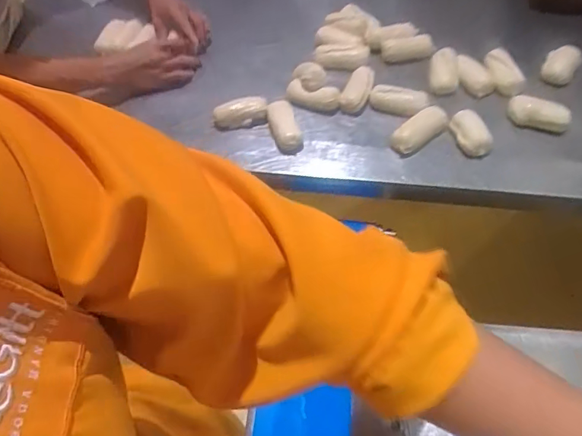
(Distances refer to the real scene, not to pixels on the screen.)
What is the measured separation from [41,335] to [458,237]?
2.068 feet

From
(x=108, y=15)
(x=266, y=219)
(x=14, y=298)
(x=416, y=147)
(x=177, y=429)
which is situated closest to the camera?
(x=14, y=298)

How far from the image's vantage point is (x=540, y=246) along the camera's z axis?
687mm

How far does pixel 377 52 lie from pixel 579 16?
388 mm

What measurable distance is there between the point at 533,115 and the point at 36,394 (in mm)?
709

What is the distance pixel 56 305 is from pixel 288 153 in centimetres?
53.8

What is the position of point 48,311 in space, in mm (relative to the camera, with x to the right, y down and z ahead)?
(-111, 43, 203)

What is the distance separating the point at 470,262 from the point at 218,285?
0.607m

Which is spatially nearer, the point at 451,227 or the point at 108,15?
the point at 451,227

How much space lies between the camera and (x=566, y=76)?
0.711m

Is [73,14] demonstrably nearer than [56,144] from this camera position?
No

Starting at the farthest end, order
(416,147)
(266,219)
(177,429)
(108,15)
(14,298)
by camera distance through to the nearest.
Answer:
(108,15) > (416,147) > (177,429) > (266,219) > (14,298)

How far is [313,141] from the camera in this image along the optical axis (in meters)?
0.693

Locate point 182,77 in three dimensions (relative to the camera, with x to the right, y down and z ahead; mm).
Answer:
(-197, -254, 807)

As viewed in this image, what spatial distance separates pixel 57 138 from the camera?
0.203 metres

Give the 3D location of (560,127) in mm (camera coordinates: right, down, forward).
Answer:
(403, -135, 669)

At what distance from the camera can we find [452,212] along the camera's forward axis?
0.671 m

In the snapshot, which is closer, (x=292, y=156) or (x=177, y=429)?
(x=177, y=429)

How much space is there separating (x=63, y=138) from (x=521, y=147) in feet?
2.154

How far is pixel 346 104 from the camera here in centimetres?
72.9

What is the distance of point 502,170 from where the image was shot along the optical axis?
65.7cm

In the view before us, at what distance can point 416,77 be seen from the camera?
0.818 m

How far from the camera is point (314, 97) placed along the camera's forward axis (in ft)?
2.445
